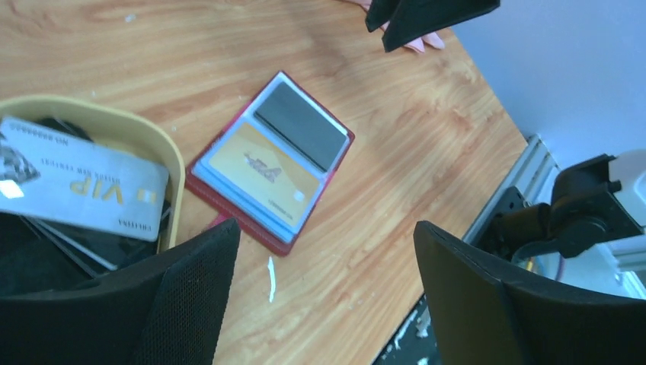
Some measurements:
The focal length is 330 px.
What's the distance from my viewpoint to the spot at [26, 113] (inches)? 7.1 inches.
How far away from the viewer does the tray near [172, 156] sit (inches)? 8.3 inches.
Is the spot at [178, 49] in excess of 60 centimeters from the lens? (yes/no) No.
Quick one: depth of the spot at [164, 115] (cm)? 25.6 centimeters.
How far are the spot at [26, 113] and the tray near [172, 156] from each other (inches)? 3.0 inches.
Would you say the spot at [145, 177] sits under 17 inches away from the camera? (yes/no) Yes.
